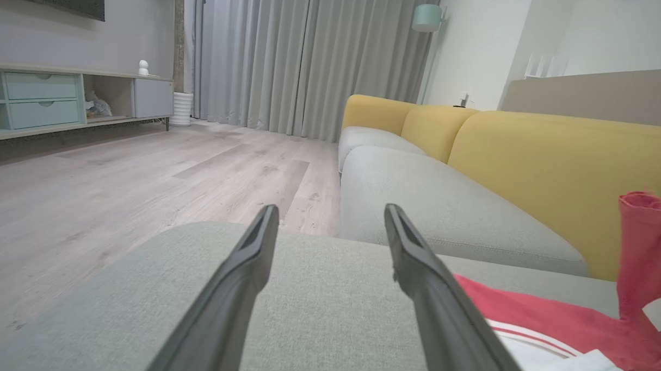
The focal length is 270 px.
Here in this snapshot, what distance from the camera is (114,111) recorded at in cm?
209.7

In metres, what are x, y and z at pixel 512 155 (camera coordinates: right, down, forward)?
(0.724, -0.119, 1.046)

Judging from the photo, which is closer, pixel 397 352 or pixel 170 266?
pixel 397 352

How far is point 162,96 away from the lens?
7.834 feet

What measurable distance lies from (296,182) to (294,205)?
0.41 meters

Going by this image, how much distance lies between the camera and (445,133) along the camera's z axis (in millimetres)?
1671

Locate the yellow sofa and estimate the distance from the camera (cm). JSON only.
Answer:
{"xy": [553, 166], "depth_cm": 83.4}

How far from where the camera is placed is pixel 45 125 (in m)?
1.42

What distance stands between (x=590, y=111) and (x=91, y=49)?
3.13 metres

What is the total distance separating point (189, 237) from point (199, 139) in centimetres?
242.4

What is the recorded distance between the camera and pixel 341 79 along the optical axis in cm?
348.5

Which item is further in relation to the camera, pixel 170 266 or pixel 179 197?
pixel 179 197

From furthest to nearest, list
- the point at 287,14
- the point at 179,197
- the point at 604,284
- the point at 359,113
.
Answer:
1. the point at 287,14
2. the point at 359,113
3. the point at 179,197
4. the point at 604,284

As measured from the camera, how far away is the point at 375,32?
10.931 feet

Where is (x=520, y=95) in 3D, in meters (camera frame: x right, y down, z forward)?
(1.101, -0.522, 1.525)

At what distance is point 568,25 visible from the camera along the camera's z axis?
60.75 inches

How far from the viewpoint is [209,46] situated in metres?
3.34

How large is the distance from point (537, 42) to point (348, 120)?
1656 millimetres
